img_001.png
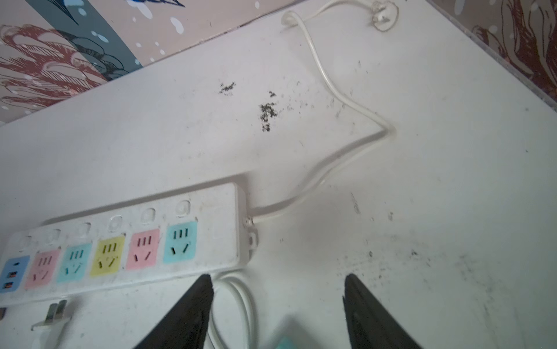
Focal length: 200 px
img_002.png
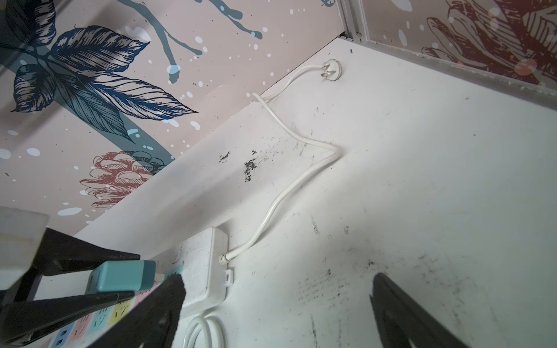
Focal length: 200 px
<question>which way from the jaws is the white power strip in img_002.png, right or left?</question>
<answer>left</answer>
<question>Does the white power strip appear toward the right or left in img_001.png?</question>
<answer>left</answer>
